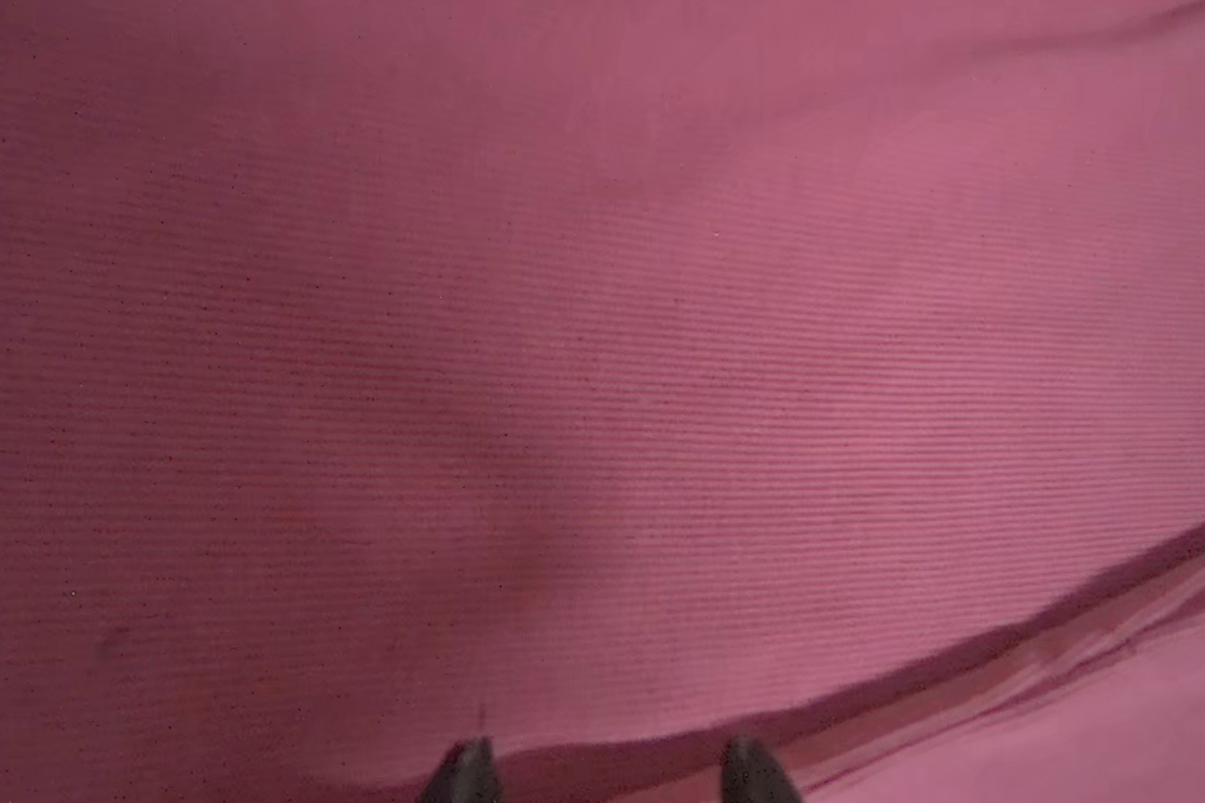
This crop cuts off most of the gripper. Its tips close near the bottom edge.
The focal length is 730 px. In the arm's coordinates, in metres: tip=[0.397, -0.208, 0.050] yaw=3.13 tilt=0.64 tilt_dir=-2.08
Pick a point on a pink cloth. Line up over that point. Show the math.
Pink cloth: pixel (379, 245)
Spot straight below the gripper: (536, 707)
Error right in the image ≈ -0.027 m
Error up in the image ≈ 0.071 m
Image right, in the arm's axes = (cos(yaw), sin(yaw)) = (cos(3.13), sin(3.13)) = (-1.000, 0.012)
Image up, in the arm's axes = (-sin(yaw), cos(yaw)) = (-0.012, -1.000)
Move = error right × image right + error up × image up = -0.027 × (-1.000, 0.012) + 0.071 × (-0.012, -1.000) = (0.026, -0.071) m
New position = tip + move = (0.397, -0.208) + (0.026, -0.071) = (0.423, -0.279) m
Distance to move = √(0.026² + (-0.071)²) = 0.076 m
Already lined up (within 0.02 m)? 0.076 ≥ 0.02, so no
